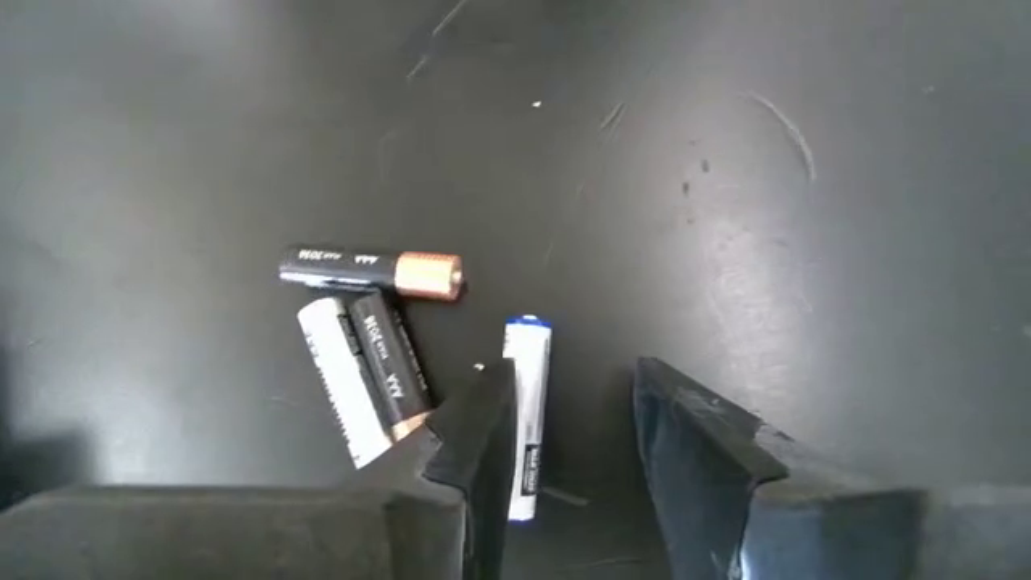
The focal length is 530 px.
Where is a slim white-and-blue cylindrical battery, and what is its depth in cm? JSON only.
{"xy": [527, 410], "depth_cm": 11.0}
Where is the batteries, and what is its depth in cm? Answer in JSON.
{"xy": [387, 348], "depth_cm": 11.1}
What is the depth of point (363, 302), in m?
0.113
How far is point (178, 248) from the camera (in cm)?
13.5
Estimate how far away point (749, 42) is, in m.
0.124
